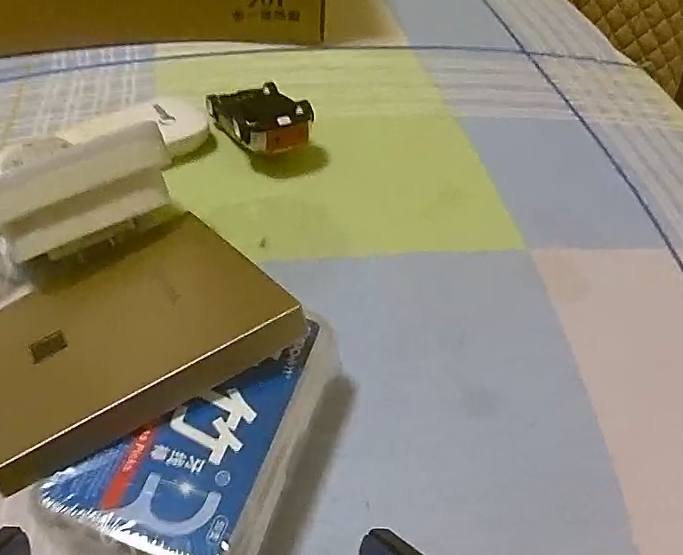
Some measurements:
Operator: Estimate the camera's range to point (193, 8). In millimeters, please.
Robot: Roughly 340 mm.
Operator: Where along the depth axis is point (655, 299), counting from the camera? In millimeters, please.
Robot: I'd estimate 245 mm.
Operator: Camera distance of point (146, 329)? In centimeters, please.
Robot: Roughly 16.8 cm.
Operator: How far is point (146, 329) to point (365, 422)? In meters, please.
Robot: About 0.071 m.
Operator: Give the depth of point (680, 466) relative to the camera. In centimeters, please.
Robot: It's roughly 19.3 cm from the lens.
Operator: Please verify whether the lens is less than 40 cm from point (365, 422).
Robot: Yep.
